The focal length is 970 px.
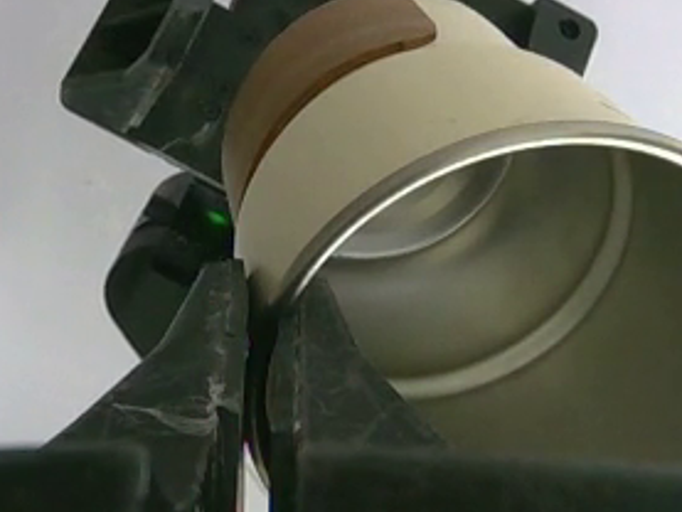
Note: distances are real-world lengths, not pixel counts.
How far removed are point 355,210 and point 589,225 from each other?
7.2cm

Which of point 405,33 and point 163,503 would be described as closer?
point 163,503

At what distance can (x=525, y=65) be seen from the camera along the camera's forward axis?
0.469 ft

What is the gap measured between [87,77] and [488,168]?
0.111 meters

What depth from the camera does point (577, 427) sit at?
0.566ft

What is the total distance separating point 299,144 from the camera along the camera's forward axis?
5.65 inches

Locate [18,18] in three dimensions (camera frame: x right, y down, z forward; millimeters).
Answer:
(-254, -187, 730)

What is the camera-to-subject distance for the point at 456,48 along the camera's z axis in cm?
15.0

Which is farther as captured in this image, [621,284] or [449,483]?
[621,284]

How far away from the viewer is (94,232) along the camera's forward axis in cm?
80.6

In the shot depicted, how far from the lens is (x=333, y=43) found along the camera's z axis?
6.50 inches

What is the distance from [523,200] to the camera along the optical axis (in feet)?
0.613

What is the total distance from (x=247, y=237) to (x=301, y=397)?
2.16 inches

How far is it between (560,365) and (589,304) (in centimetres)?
1.2

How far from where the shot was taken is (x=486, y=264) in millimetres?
191

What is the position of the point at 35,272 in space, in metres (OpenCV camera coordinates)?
(-0.266, 0.014, 0.826)

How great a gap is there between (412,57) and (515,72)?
0.057 feet

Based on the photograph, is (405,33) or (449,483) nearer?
(449,483)

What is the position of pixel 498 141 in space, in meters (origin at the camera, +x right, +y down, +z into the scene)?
(0.019, -0.014, 0.121)

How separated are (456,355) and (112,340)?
70.0 cm

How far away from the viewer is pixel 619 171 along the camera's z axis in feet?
0.547
